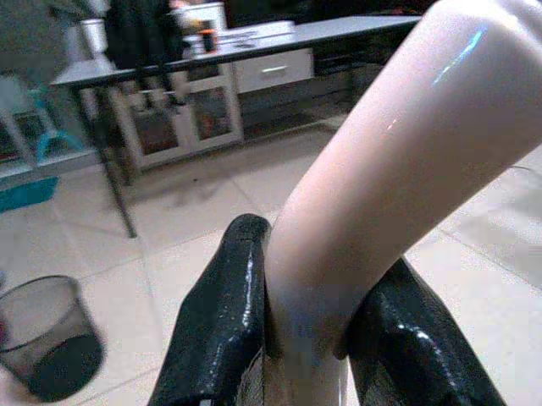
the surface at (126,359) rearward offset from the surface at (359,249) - 0.859m
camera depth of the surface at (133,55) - 1.012m
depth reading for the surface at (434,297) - 0.066m
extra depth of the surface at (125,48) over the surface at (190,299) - 1.020m
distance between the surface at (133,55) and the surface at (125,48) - 0.100m
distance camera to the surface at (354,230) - 0.056m
